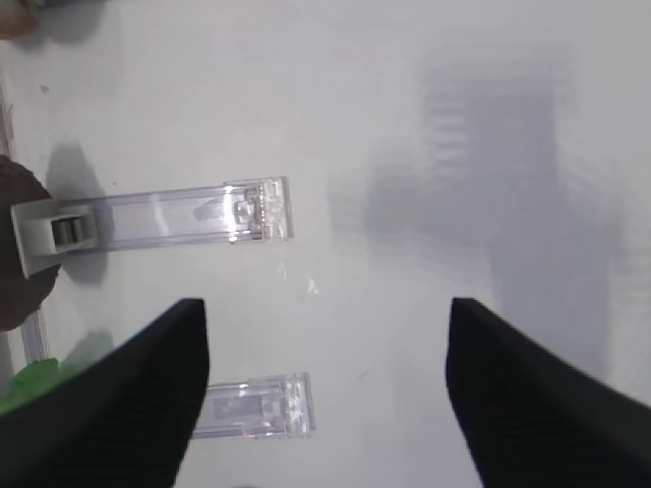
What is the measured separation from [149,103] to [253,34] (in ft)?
0.243

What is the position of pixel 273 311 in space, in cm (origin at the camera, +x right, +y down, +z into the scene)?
(-3.4, 5.2, 31.0)

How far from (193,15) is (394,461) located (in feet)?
0.976

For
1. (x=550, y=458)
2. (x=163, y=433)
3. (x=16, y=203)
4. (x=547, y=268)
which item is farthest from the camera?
(x=547, y=268)

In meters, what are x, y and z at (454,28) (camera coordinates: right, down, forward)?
(0.071, -0.112, 0.281)

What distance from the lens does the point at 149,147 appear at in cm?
29.9

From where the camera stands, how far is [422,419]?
314 mm

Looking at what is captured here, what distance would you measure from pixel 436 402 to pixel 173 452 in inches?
9.58

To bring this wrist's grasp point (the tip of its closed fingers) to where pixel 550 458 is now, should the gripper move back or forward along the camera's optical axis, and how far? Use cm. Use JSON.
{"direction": "back", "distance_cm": 5.1}

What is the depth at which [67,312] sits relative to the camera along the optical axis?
1.038 ft

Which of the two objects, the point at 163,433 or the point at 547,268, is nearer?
the point at 163,433

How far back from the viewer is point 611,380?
0.305 metres

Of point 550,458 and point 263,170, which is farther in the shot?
point 263,170

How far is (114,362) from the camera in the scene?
0.087 m

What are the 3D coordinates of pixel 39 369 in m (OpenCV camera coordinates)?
(-0.161, 0.079, 0.279)

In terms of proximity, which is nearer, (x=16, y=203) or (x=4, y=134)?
(x=16, y=203)

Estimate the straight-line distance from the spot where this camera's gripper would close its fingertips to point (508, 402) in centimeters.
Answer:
4.7

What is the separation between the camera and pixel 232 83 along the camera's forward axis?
292mm

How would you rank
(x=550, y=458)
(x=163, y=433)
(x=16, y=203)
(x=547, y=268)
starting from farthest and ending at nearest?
1. (x=547, y=268)
2. (x=16, y=203)
3. (x=163, y=433)
4. (x=550, y=458)

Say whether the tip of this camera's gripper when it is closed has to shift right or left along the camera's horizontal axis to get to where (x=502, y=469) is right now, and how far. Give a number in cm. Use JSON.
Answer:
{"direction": "right", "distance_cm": 3.2}

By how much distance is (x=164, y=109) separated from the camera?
296 mm

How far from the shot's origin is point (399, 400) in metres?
0.313

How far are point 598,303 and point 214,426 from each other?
0.250 m

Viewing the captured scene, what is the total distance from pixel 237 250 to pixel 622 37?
25.1cm

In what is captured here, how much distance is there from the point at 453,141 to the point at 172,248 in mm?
181

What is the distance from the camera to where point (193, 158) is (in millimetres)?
299

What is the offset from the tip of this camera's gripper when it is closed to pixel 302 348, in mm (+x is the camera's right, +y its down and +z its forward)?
(-16, 50, 189)
